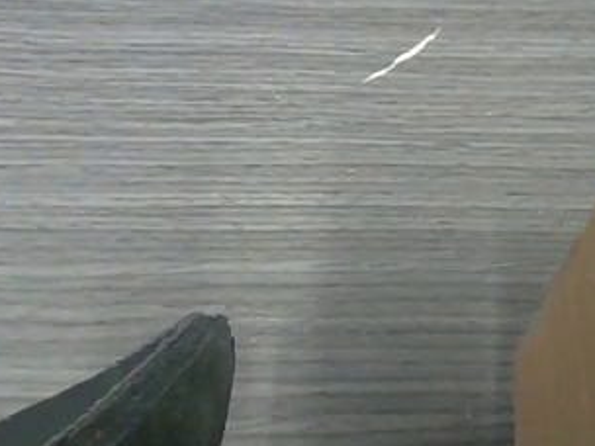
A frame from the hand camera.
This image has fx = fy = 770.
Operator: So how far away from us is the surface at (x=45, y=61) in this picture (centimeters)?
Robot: 22.0 centimeters
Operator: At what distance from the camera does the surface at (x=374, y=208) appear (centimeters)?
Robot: 19.2 centimeters
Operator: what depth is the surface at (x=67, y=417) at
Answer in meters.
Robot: 0.101 meters
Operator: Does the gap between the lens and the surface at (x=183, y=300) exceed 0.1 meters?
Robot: yes
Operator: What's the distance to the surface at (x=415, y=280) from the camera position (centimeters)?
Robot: 18.3 centimeters
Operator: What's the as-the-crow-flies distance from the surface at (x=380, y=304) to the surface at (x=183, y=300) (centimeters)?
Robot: 4.7 centimeters
